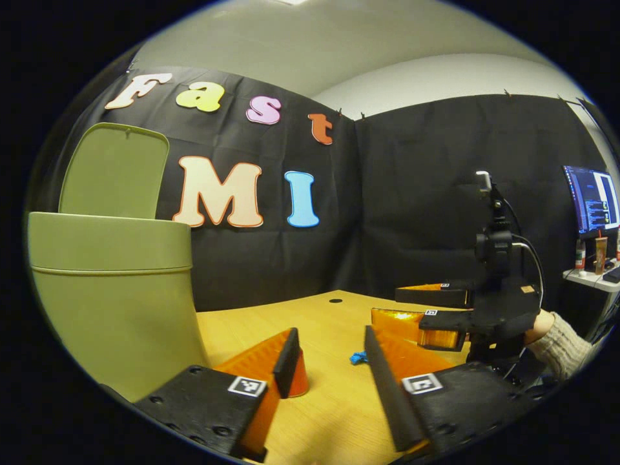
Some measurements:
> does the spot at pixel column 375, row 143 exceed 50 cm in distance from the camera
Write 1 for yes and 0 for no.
1
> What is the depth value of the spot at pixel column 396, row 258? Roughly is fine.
92 cm
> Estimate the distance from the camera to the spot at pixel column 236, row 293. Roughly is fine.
70 cm
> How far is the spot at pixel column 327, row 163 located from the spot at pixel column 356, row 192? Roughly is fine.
26 cm
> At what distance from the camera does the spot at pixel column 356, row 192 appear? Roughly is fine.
113 cm
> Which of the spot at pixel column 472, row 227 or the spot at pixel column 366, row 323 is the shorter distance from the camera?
the spot at pixel column 366, row 323
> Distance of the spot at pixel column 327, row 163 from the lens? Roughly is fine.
102 cm
